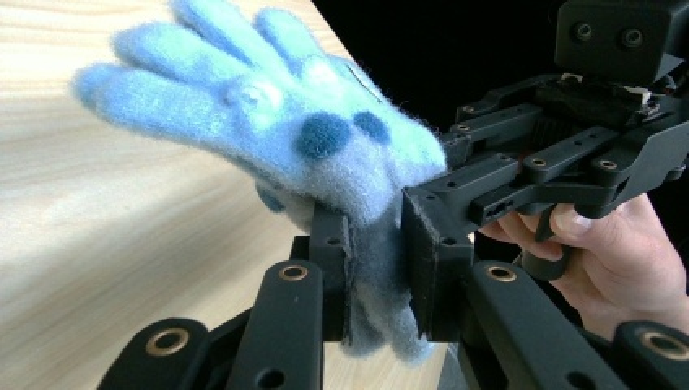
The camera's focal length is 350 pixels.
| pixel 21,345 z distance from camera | 132 millimeters |
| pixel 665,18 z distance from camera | 131 millimeters |
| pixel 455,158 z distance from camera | 145 millimeters |
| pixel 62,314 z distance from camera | 144 millimeters |
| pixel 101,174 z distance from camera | 181 millimeters |
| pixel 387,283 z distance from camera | 90 millimeters |
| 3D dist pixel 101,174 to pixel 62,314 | 71 millimeters |
